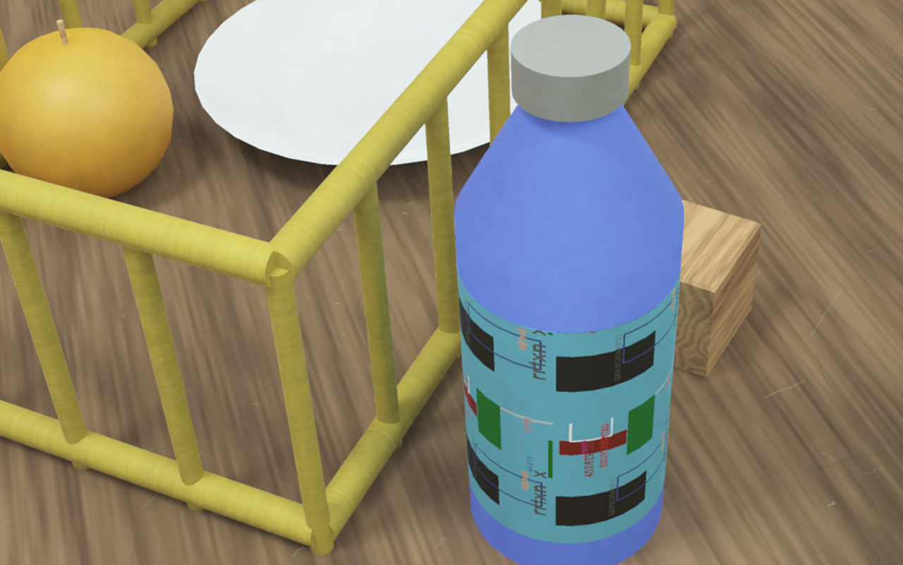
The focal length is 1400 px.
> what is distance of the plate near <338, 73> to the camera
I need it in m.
~0.660 meters
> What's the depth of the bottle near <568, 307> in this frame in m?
~0.365 meters
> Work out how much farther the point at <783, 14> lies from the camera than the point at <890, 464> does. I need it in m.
~0.226 meters
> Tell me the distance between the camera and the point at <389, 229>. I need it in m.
~0.574 meters
